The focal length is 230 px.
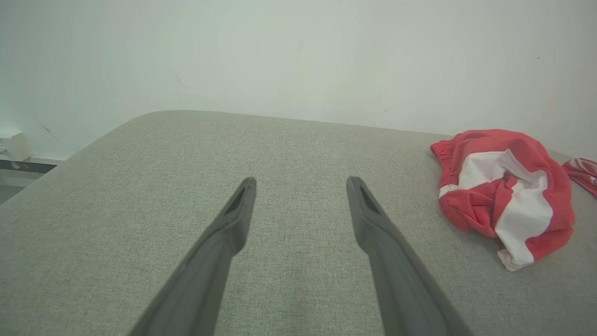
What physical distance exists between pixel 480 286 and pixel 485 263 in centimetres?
2.9

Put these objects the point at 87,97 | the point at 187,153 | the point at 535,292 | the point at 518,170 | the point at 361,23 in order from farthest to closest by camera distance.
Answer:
the point at 87,97
the point at 361,23
the point at 187,153
the point at 518,170
the point at 535,292

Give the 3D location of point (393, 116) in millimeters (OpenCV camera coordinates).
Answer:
(281, -183, 666)

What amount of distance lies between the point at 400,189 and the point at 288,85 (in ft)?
1.495

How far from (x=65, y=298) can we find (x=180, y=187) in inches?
5.29

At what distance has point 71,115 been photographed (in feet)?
2.154

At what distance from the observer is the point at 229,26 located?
540 millimetres

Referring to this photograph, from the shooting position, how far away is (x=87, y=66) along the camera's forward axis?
0.583m

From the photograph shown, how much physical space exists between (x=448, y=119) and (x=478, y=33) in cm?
22.8

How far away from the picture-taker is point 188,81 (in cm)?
61.0

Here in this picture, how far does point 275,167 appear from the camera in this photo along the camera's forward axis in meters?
0.303

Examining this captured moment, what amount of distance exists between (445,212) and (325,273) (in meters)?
0.164

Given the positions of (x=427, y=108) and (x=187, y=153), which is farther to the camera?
(x=427, y=108)

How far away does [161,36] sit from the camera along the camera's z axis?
54.8 centimetres

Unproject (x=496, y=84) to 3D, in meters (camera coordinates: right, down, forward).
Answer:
(0.557, -0.266, 0.609)

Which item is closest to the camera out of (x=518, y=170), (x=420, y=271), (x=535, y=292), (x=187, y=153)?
(x=420, y=271)

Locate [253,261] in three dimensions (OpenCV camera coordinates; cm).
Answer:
(-4.1, 7.3, 19.8)

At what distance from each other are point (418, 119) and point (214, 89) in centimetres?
60.1

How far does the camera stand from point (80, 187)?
24.9 centimetres

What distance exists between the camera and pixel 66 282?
0.551ft

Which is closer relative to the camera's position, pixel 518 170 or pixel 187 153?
pixel 518 170

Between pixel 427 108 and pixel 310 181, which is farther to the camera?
pixel 427 108

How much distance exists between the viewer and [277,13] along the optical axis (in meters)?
0.527
